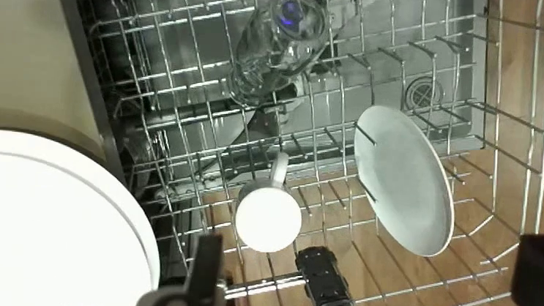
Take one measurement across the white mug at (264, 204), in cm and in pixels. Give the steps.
Actual span: about 7.5 cm
Edges: (234, 211), (293, 198)
Apparent span = sqrt((293 - 234)^2 + (211 - 198)^2) = 60 px
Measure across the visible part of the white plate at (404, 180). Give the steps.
Actual span: about 20.1 cm
Edges: (368, 107), (440, 253)
Apparent span = sqrt((440 - 368)^2 + (253 - 107)^2) = 163 px
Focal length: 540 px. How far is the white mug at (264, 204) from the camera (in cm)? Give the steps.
Distance = focal length * actual span / apparent span = 540 * 7.5 / 60 = 67.5 cm
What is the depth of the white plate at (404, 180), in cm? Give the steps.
Distance = focal length * actual span / apparent span = 540 * 20.1 / 163 = 66.6 cm
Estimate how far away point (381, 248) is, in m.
1.539
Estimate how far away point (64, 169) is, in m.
0.354
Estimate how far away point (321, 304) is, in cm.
69.4
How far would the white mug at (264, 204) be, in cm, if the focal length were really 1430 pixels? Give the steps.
Distance = focal length * actual span / apparent span = 1430 * 7.5 / 60 = 178.8 cm
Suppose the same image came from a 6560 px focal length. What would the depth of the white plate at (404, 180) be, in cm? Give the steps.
Distance = focal length * actual span / apparent span = 6560 * 20.1 / 163 = 808.9 cm
